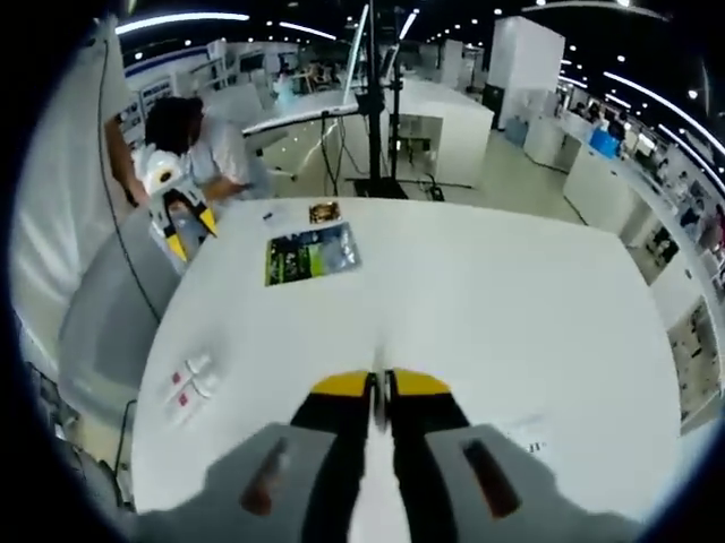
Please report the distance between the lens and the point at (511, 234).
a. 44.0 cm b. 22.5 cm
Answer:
a. 44.0 cm
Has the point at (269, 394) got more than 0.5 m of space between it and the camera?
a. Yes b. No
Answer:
b. No
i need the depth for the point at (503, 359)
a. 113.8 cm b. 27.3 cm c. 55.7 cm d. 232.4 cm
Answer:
b. 27.3 cm
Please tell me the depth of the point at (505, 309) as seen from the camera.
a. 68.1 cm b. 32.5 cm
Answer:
b. 32.5 cm
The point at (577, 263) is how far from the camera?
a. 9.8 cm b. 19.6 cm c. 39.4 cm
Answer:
c. 39.4 cm
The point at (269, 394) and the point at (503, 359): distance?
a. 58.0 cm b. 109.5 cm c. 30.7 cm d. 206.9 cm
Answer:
c. 30.7 cm
